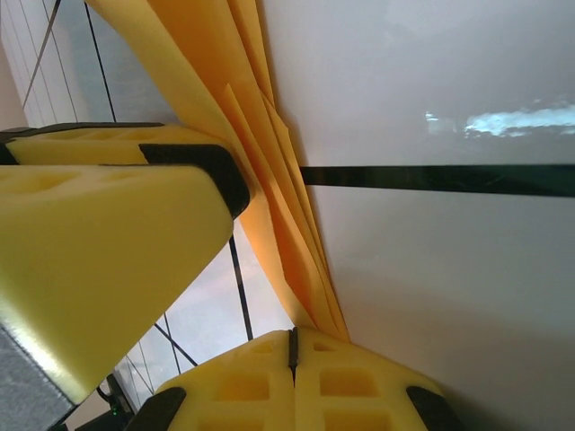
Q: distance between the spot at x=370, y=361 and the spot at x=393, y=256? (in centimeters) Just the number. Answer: 2
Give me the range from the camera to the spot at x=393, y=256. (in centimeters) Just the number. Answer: 6
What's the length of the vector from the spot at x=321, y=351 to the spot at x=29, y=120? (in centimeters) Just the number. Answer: 63
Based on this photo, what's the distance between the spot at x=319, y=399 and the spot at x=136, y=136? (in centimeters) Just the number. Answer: 8
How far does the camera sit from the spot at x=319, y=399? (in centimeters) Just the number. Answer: 6
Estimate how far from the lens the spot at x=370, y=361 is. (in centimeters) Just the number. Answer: 7
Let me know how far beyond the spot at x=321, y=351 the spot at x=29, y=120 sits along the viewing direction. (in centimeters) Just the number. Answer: 45
